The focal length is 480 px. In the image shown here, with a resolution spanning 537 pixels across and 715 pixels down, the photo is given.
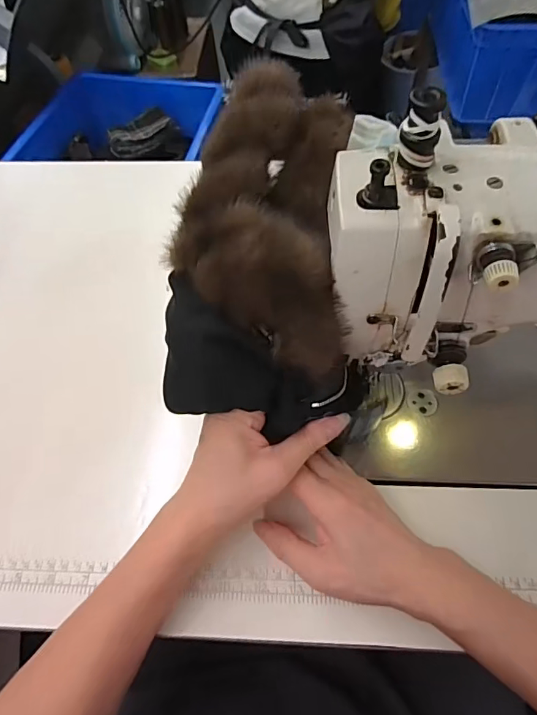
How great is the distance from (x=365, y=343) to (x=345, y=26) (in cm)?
105.9

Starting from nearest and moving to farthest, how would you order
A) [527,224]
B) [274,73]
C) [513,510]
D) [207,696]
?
1. [527,224]
2. [274,73]
3. [513,510]
4. [207,696]

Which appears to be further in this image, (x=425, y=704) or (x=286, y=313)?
(x=425, y=704)

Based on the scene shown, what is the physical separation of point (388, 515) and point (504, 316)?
0.490 feet

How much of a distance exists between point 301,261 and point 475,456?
1.013 feet

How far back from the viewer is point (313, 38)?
42.18 inches

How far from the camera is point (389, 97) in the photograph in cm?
163.5

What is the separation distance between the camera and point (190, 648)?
441mm

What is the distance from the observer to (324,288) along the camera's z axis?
0.905 ft

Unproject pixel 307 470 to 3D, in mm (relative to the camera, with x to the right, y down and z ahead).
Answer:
(27, 79, 335)

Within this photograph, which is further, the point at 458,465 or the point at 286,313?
the point at 458,465

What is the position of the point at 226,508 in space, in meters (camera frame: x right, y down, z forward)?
(-0.027, 0.097, 0.309)

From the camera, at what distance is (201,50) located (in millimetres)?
1519

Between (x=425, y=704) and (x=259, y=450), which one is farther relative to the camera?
(x=425, y=704)

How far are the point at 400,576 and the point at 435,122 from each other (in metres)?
0.261

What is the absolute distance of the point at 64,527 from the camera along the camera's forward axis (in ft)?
1.714

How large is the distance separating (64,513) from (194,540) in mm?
286

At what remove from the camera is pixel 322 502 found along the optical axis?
317 millimetres

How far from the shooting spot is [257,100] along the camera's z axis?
0.296 meters

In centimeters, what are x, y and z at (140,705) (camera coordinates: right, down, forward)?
(-11.0, 29.8, 41.1)

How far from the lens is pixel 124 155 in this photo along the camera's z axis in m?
1.069

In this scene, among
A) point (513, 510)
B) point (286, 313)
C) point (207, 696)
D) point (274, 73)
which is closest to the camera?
point (286, 313)

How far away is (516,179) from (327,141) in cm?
11.9
